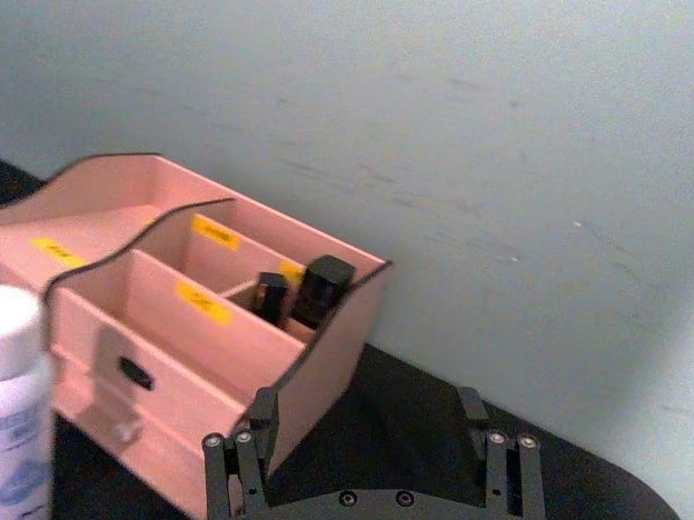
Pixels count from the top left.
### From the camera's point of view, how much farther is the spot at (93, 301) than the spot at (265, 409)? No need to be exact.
167 mm

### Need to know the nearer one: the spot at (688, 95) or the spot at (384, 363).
the spot at (688, 95)

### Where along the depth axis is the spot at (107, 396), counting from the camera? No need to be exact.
293 mm

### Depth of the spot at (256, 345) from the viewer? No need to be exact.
293 mm

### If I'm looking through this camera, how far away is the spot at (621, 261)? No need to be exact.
386 mm

